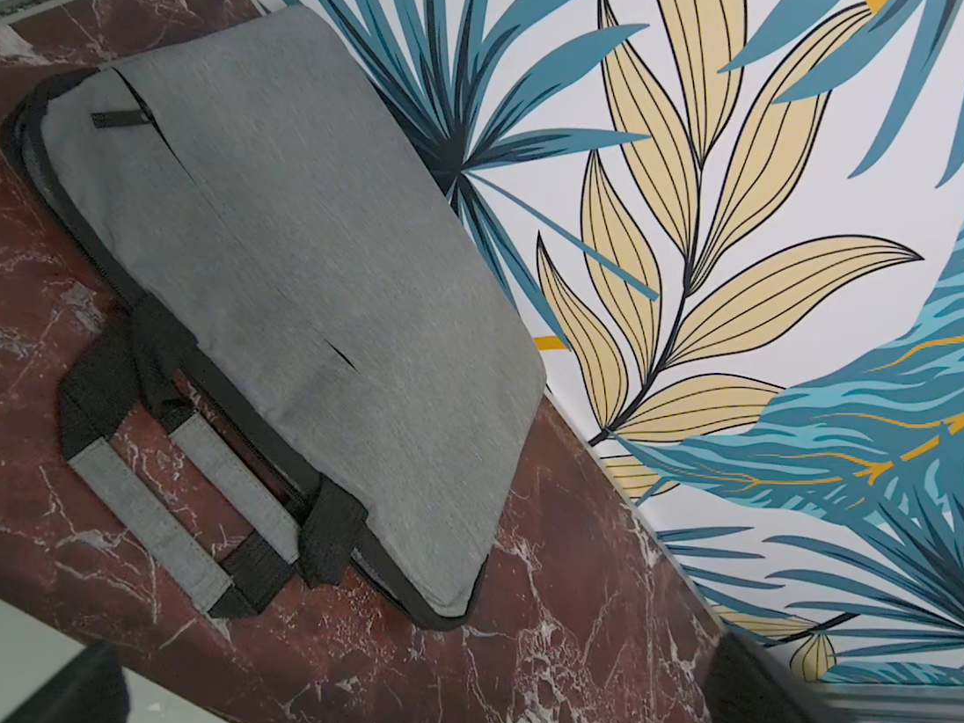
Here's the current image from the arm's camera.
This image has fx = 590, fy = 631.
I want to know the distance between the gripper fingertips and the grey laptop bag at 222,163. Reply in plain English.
The Euclidean distance from the gripper fingertips to the grey laptop bag at 222,163 is 348 millimetres.
